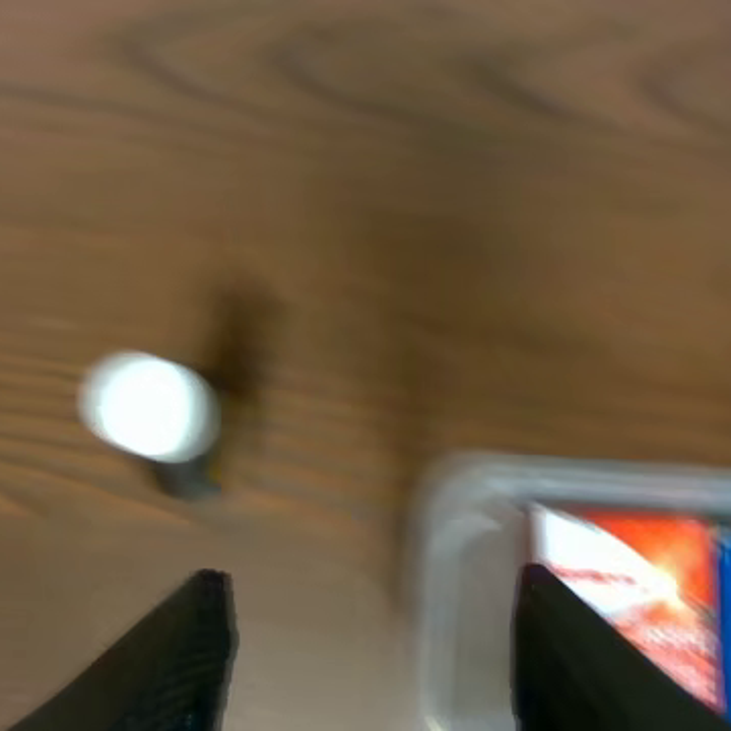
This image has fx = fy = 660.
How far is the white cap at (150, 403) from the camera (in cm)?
19.8
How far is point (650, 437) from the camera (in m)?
0.31
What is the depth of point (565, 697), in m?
0.07
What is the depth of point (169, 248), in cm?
33.0
